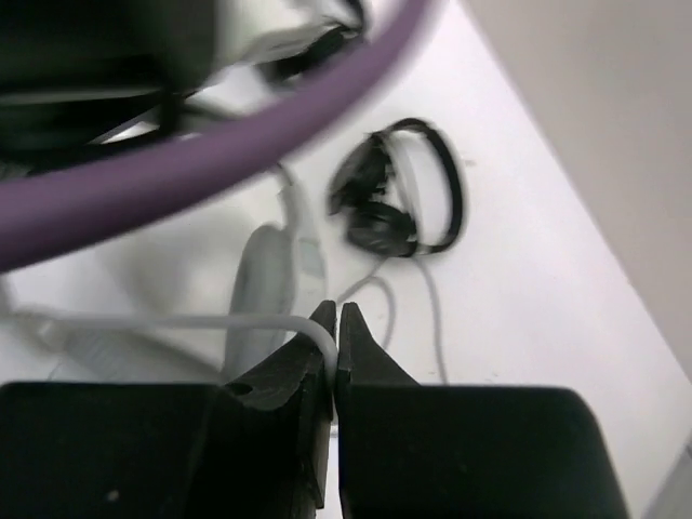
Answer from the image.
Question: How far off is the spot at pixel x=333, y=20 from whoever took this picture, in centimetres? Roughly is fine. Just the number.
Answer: 46

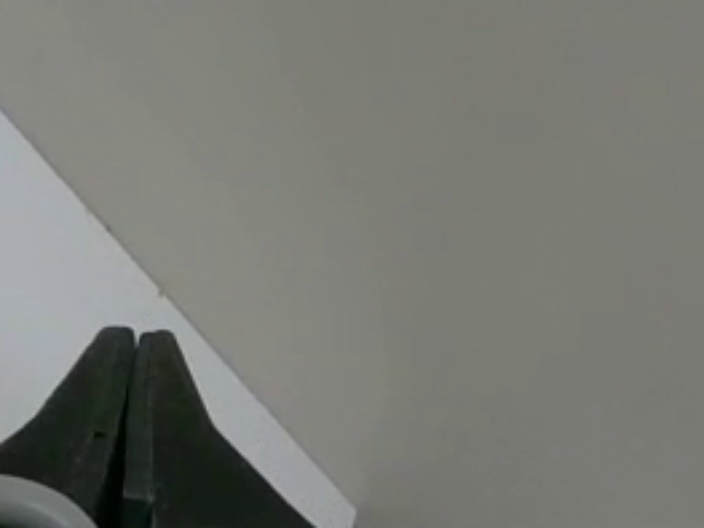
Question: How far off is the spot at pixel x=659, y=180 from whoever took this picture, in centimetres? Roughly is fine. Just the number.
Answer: 55

